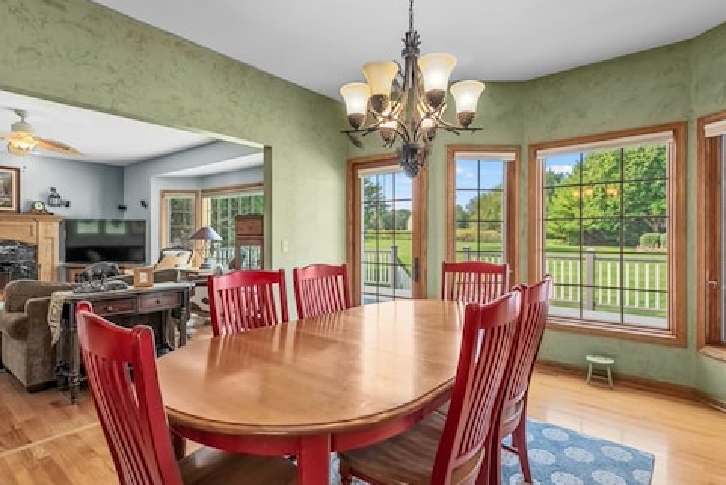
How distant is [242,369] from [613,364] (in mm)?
3282

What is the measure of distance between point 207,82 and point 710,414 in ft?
14.3

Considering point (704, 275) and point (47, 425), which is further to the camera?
point (704, 275)

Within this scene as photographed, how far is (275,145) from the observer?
148 inches

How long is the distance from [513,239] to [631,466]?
2.06 metres

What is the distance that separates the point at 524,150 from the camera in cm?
389

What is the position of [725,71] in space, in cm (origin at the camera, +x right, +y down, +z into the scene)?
(251, -119, 291)

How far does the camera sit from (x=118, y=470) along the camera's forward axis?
1145 millimetres

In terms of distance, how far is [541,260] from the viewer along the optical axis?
3872 millimetres

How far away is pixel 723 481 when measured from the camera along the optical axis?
2.18 m

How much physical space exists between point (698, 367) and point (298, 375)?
3.29 meters

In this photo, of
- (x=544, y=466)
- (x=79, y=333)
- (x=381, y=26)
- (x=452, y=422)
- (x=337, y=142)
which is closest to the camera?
(x=79, y=333)

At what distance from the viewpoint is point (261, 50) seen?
10.4ft

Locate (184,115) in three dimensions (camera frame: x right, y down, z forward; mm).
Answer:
(-1330, -948, 2984)

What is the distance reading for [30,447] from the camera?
237 cm

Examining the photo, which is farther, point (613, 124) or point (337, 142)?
point (337, 142)

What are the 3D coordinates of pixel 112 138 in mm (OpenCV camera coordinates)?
(-3648, -1522, 5799)

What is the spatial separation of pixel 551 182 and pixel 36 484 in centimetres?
422

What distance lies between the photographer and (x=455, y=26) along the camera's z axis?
9.28 ft

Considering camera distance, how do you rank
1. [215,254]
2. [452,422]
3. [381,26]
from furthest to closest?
[215,254] > [381,26] > [452,422]

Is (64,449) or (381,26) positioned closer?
(64,449)

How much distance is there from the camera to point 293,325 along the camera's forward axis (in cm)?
213

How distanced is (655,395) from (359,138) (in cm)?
341
